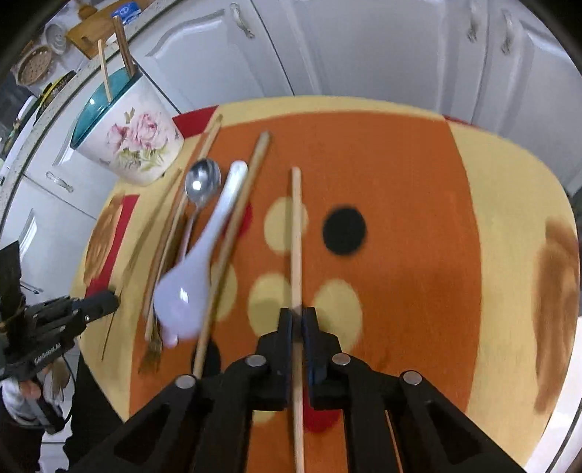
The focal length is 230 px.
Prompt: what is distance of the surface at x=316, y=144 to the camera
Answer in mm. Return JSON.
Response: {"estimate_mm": 175}

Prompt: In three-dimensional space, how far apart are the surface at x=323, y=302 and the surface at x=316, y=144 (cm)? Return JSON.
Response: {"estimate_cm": 12.3}

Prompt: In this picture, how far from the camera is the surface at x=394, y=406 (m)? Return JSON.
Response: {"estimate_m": 0.056}

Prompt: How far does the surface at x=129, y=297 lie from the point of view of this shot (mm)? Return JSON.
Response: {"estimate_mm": 177}

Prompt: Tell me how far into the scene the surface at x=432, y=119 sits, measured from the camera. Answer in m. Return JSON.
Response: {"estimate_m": 0.153}

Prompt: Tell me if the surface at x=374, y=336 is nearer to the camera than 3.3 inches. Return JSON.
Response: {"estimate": false}

